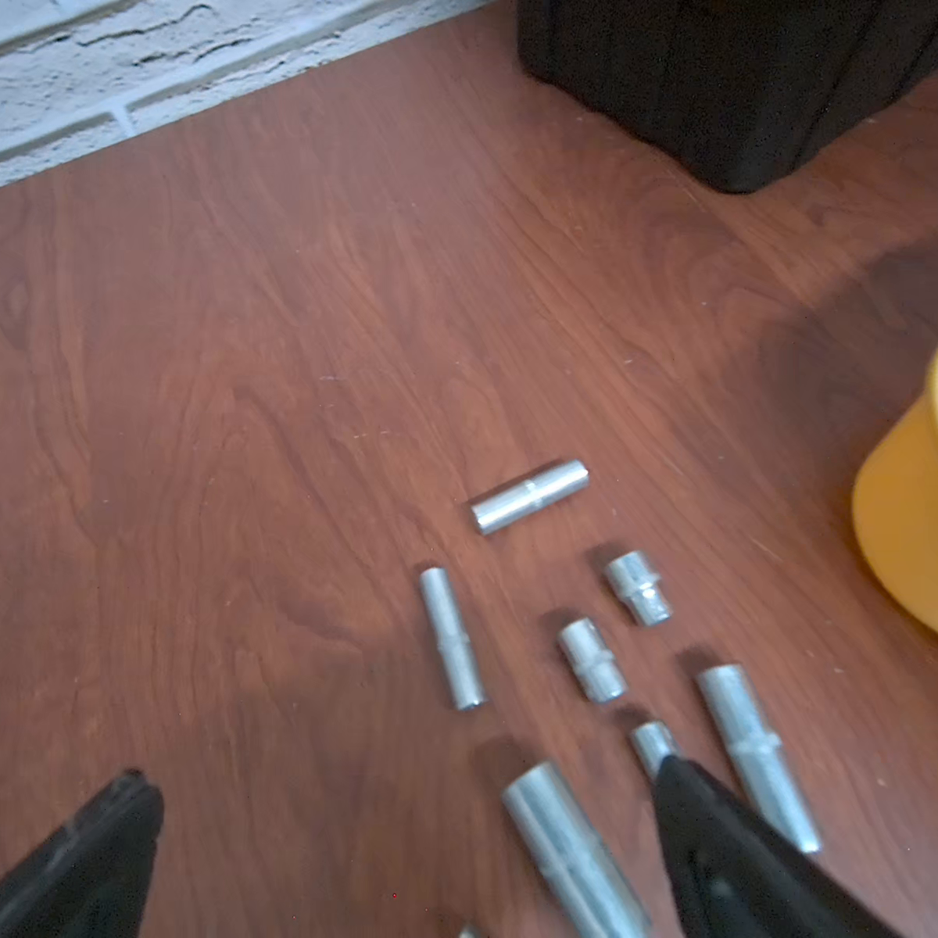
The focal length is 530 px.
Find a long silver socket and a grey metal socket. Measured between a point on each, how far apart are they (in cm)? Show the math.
Long silver socket: at (573, 857), depth ≈ 14.7 cm
Grey metal socket: at (536, 493), depth ≈ 20.4 cm
Difference across the image ≈ 9.4 cm
Depth difference = 20.4 − 14.7 = 5.7 cm
Distance = √(difference across the image² + depth difference²) = √(9.4² + 5.7²) = 11.0 cm
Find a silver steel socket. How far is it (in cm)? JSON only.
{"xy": [583, 646], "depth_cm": 17.6}
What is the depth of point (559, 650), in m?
0.187
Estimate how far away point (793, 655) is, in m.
0.175
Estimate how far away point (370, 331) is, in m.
0.266
